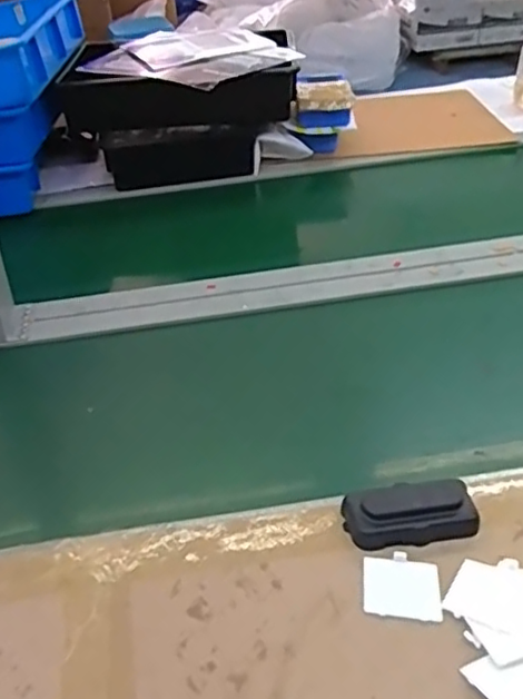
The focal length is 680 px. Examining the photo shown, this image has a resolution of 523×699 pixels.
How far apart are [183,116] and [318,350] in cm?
66.5

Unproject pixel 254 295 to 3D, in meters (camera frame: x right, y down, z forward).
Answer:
(-0.011, -0.073, 0.896)

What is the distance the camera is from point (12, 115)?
3.240 feet

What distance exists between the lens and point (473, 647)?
0.526 metres

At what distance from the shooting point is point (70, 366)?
76.0 centimetres

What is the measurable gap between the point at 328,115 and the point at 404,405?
0.597m

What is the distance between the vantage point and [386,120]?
4.422 ft

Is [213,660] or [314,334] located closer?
[213,660]

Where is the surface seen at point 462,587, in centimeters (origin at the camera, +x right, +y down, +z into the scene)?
(15.1, 17.9, 55.9)

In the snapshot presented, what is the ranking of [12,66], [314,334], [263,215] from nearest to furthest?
[314,334] < [12,66] < [263,215]

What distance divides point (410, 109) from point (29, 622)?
1198 millimetres

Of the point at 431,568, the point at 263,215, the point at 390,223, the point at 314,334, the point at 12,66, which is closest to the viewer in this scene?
the point at 431,568

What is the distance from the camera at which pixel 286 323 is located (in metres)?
0.812

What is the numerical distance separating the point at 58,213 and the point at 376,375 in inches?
24.38

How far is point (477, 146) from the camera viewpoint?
130.3cm

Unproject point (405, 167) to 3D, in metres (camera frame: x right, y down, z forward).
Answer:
(0.272, -0.351, 1.303)

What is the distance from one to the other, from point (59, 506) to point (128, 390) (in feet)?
0.466

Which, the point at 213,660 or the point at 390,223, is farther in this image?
the point at 390,223

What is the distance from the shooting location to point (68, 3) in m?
1.149

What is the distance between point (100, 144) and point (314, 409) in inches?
29.48

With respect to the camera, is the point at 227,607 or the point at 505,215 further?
the point at 505,215

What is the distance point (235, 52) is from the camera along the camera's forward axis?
1149mm

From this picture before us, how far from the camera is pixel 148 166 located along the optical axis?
1.182 meters
